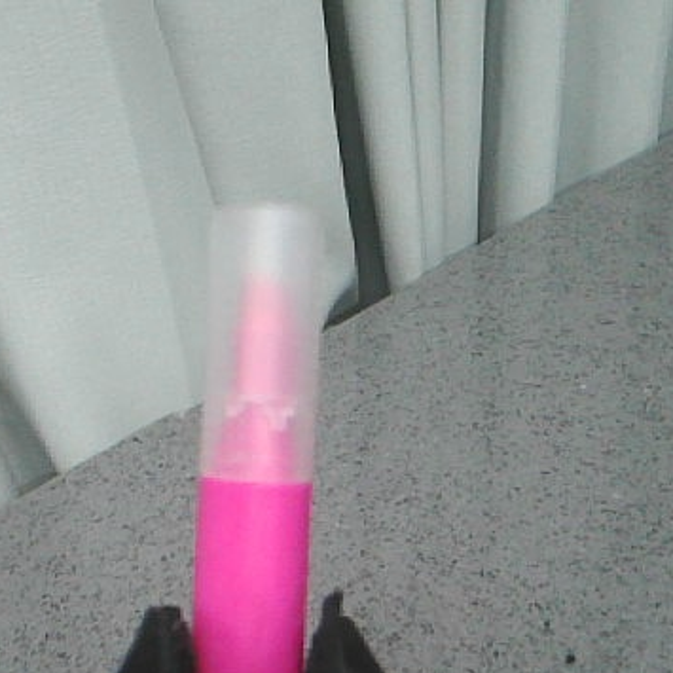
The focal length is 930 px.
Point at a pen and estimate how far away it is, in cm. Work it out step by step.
Location: (262, 368)
Endpoints: (196, 555), (308, 561)
Apparent size = sqrt((308 - 196)^2 + (561 - 555)^2) = 112 px
Real size ≈ 1.3 cm
Depth = focal length * real size / apparent size = 930 * 1.3 / 112 = 10.8 cm
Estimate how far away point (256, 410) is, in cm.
11.0
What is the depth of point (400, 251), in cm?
56.0
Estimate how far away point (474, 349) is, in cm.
48.8
